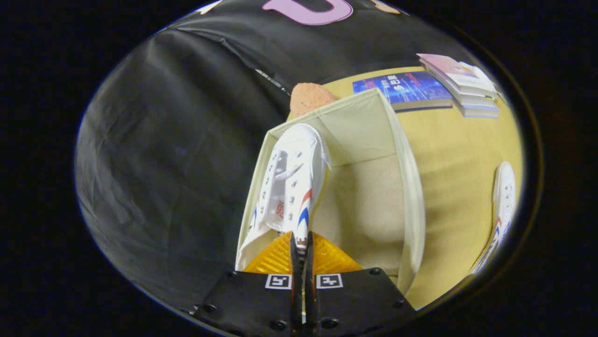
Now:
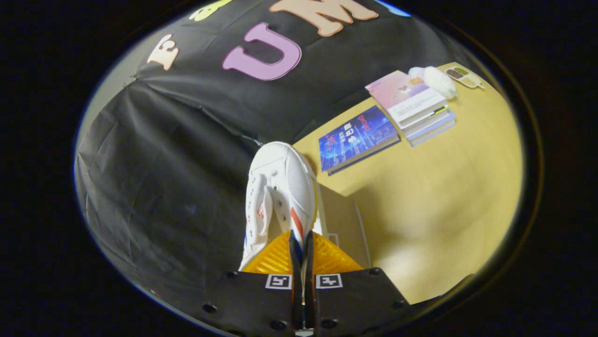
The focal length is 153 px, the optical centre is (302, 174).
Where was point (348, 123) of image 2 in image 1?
[393, 75]
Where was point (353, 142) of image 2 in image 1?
[401, 90]
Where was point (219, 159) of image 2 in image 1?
[224, 87]
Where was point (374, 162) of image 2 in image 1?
[422, 117]
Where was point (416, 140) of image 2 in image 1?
[470, 112]
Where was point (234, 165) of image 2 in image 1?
[239, 96]
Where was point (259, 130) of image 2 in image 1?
[279, 67]
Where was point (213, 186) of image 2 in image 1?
[206, 116]
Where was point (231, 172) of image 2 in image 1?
[232, 102]
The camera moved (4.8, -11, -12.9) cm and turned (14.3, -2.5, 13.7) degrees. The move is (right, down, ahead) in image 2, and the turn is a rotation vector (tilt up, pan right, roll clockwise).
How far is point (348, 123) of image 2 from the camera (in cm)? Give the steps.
Same point in image 1: (393, 75)
Lens distortion: too large to triangulate
Estimated depth ≈ 50.1 cm
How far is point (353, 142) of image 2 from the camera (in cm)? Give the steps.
Same point in image 1: (401, 90)
Lens distortion: too large to triangulate
Estimated depth ≈ 44.5 cm
